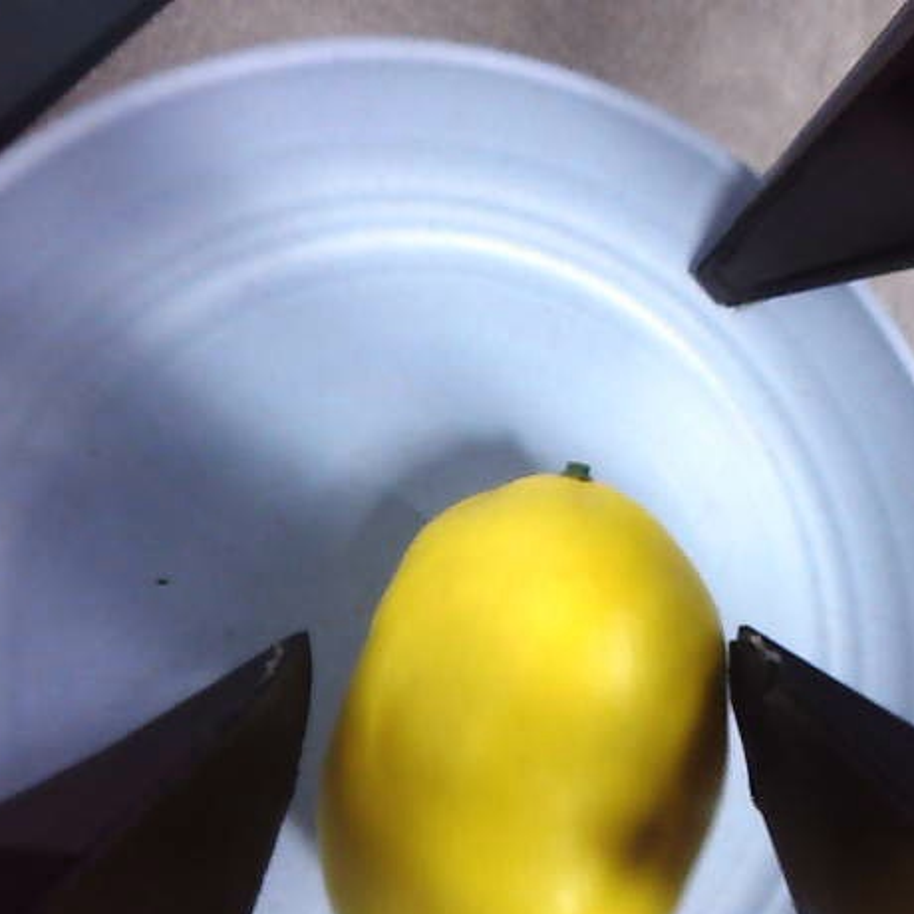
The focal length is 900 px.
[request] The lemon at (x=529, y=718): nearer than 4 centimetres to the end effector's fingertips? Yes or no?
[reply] Yes.
